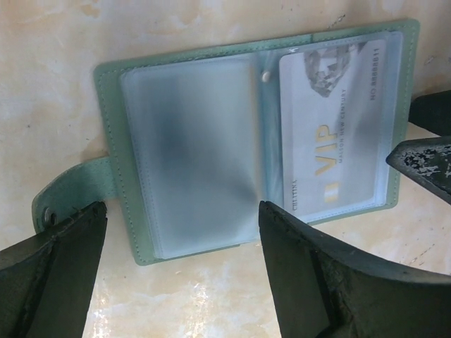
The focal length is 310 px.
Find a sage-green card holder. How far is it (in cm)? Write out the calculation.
Location: (245, 123)
Opposite edges: (64, 172), (406, 122)
Span in the image = √((406 − 64)² + (172 − 122)²) = 346 px
Real span ≈ 18.5 cm
Distance from the camera = focal length × real span / span in the image = 310 × 18.5 / 346 = 16.6 cm
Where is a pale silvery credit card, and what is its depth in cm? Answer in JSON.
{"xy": [332, 75], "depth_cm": 14.5}
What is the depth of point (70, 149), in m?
0.142
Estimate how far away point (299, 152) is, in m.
0.156
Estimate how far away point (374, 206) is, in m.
0.185
